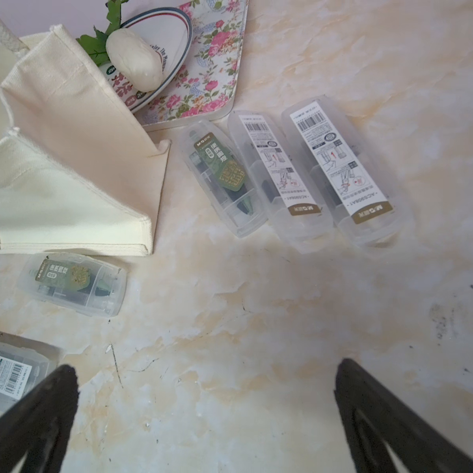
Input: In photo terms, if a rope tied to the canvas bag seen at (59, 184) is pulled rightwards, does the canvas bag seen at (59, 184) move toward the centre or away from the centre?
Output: toward the centre
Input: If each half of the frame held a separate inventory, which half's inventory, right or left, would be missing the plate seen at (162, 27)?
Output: right
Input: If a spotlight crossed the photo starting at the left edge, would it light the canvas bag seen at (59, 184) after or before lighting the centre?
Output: before
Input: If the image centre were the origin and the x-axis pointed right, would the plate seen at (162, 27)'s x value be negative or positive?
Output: negative
